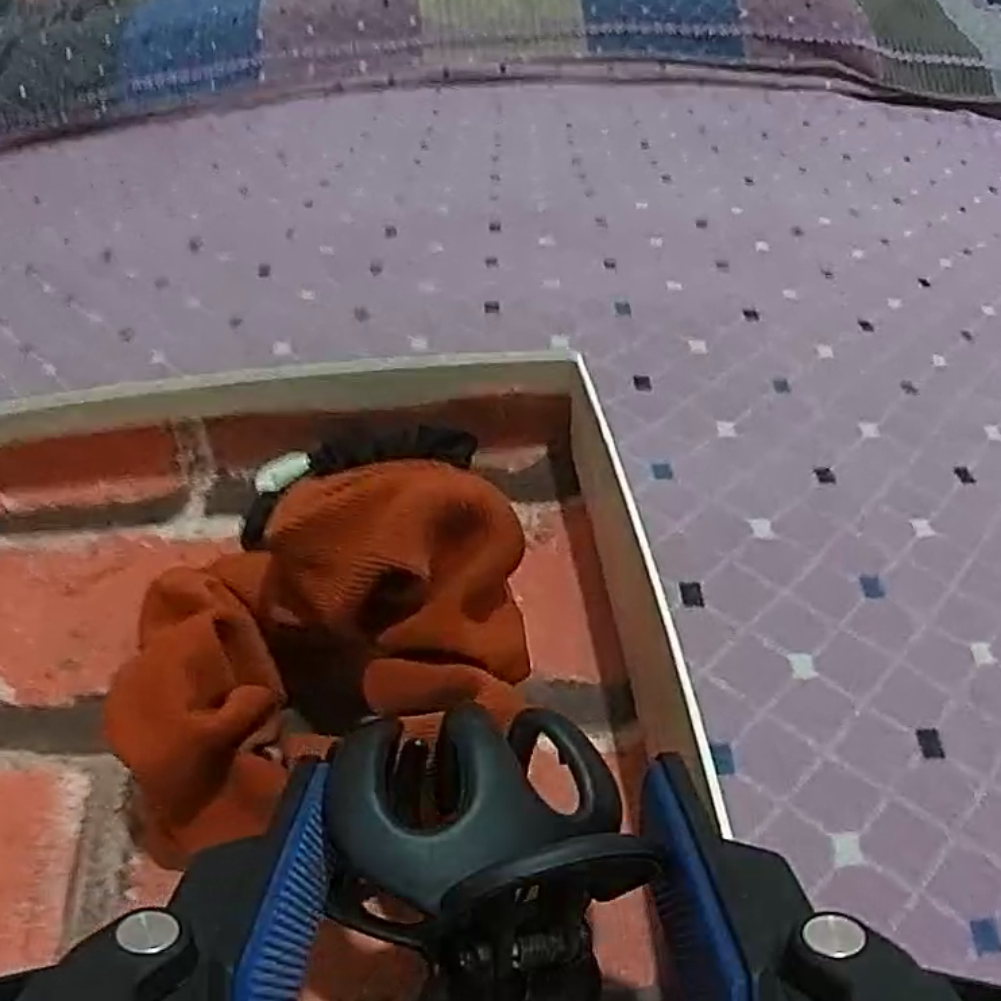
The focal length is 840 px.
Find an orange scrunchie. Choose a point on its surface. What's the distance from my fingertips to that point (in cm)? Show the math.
Where the fingertips would meet: at (483, 801), depth ≈ 12.9 cm
Orange scrunchie: at (379, 580), depth ≈ 15.0 cm
Forward = object depth - fingertip depth = 15.0 - 12.9 = 2.1 cm
Right of the fingertips ≈ -1.9 cm
Down from the fingertips ≈ -3.5 cm
Straight-line distance = √(forward² + right² + down²) = √(2.1² + (-1.9)² + (-3.5)²) = 4.5 cm
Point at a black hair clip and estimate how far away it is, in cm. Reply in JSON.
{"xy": [447, 835], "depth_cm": 10.5}
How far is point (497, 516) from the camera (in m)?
0.153
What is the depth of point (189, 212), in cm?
46.0
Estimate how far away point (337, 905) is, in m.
0.112
